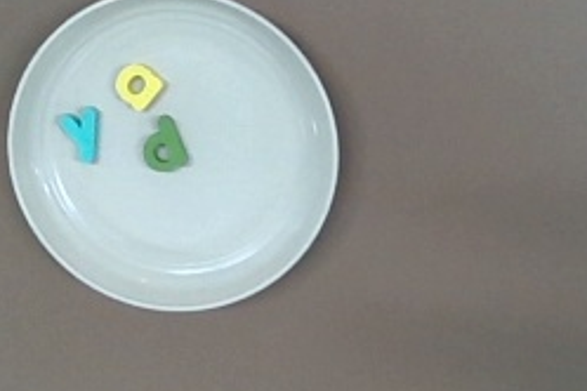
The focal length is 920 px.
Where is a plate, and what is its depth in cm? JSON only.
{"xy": [199, 201], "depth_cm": 57.2}
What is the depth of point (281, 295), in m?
0.589
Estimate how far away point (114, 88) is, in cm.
55.7
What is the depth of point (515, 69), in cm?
54.3
